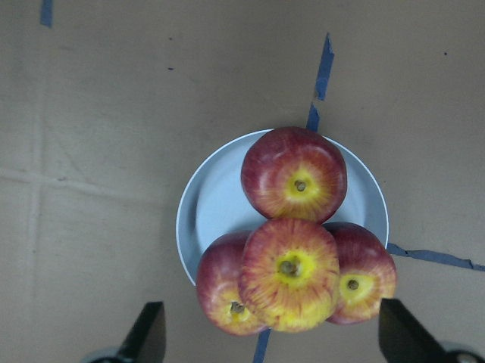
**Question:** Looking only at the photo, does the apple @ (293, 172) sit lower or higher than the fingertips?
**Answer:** Higher

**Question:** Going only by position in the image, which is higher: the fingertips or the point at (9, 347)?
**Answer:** The fingertips

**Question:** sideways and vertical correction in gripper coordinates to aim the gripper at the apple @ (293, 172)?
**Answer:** 0.8 inches to the right / 2.3 inches up

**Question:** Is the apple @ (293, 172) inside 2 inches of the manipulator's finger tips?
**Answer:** No

